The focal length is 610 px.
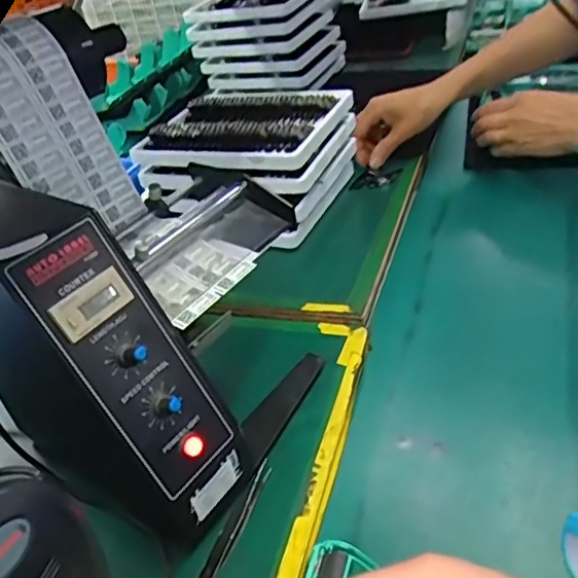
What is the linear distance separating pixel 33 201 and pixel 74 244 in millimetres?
90

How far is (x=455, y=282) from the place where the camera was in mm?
591

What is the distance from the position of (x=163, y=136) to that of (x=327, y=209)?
208 millimetres

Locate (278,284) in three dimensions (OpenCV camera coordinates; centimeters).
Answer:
(-1.1, -0.5, 64.4)

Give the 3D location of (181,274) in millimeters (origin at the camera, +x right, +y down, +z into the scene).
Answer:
(-76, -11, 430)

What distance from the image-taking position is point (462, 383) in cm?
53.9

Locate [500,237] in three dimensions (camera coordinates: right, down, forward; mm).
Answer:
(220, -54, 632)

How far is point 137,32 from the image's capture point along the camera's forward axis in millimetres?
2003

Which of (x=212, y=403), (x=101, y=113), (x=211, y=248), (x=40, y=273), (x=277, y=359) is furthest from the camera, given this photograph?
(x=101, y=113)

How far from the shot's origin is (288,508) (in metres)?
0.43

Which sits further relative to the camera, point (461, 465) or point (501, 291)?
point (501, 291)

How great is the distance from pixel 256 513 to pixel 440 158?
1.693ft

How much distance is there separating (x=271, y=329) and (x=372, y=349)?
9.9 cm

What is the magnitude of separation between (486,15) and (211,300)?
2.648 feet

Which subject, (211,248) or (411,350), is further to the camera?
(411,350)

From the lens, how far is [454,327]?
57.3 centimetres

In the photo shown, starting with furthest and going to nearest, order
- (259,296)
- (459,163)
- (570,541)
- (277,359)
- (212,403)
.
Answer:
(459,163), (259,296), (277,359), (212,403), (570,541)

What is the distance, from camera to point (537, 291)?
22.77 inches

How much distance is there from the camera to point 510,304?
573 millimetres

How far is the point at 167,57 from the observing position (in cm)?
103.7

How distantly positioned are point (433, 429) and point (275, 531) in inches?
6.10

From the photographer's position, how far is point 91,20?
203.7cm

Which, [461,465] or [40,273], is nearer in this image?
[40,273]
